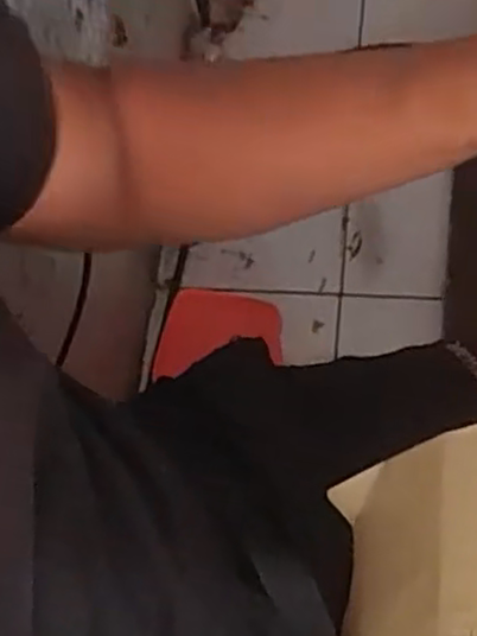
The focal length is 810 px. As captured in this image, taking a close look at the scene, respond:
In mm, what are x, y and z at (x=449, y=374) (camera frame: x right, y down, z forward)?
(150, 41, 568)

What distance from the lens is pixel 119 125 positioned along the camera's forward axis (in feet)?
1.381

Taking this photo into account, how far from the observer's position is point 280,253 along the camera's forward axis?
1.337 meters

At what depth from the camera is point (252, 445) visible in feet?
1.692

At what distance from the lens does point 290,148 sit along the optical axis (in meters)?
0.401

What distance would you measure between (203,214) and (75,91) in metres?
0.084

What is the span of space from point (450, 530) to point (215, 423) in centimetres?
20.9

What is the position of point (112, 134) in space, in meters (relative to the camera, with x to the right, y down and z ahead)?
(-0.062, -0.089, 0.423)

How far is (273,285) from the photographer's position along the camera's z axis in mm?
1308

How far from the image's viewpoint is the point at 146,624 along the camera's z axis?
12.82 inches

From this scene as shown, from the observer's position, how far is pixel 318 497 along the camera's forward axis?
469 mm

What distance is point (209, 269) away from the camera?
1.343 m

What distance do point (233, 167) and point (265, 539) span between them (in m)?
0.191

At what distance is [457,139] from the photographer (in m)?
0.351

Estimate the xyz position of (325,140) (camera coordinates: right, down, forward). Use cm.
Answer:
(4.1, -8.1, 39.0)

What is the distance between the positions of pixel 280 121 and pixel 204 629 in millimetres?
240
